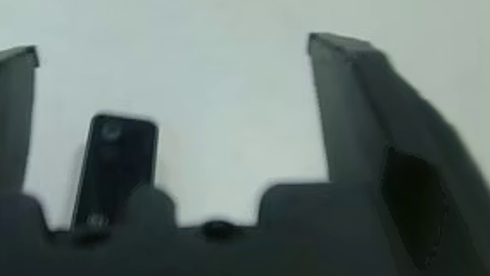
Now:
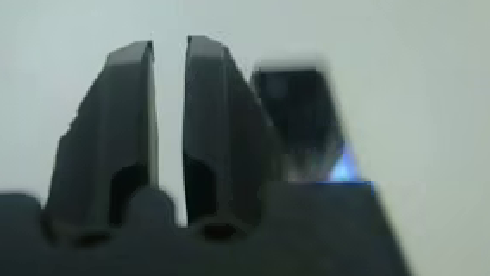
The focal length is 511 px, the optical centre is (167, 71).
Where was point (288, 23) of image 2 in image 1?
[176, 78]
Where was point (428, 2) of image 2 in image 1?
[288, 59]
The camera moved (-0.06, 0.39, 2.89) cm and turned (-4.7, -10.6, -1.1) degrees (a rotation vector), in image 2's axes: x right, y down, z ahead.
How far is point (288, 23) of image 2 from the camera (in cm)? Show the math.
Match in image 1: (176, 78)
Lens distortion: small
With the camera's turn undone = (176, 78) rotated by (4.7, 10.6, 1.1) degrees = (272, 37)
Parallax in x = 272 - 288 = -16 px
Pixels from centre = 272 - 167 = 105 px
Depth = (focal length * move right - pixels from centre * move ahead) / parallax = (511 * (-0.06) - 105 * 2.89) / (-16) = (-30.66 - 303.45) / (-16) = -334.11 / (-16) = 20.9 cm
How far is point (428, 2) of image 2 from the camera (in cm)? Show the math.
Match in image 1: (288, 59)
Lens distortion: small
With the camera's turn undone = (288, 59) rotated by (4.7, 10.6, 1.1) degrees = (395, 18)
Parallax in x = 395 - 428 = -33 px
Pixels from centre = 395 - 167 = 228 px
Depth = (focal length * move right - pixels from centre * move ahead) / parallax = (511 * (-0.06) - 228 * 2.89) / (-33) = (-30.66 - 658.92) / (-33) = -689.58 / (-33) = 20.9 cm
